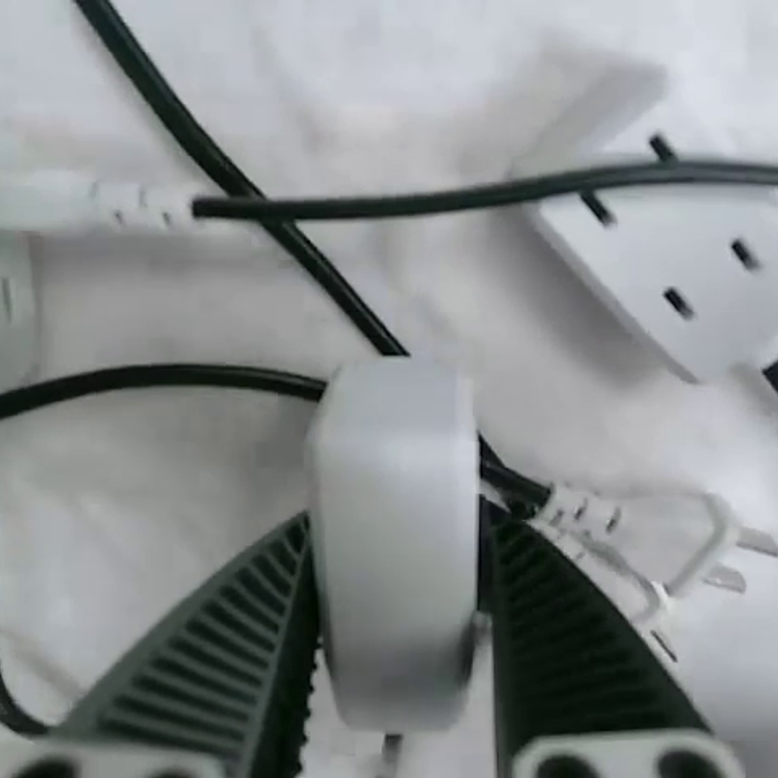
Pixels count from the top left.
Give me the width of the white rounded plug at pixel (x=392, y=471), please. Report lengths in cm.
2.3 cm
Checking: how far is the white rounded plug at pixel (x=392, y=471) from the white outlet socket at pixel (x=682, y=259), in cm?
6.1 cm
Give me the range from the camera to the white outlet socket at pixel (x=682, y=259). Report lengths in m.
0.120 m
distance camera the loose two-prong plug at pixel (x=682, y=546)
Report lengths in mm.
161 mm
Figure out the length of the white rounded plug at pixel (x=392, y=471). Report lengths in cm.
5.9 cm
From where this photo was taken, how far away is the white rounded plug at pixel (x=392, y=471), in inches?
3.9 in
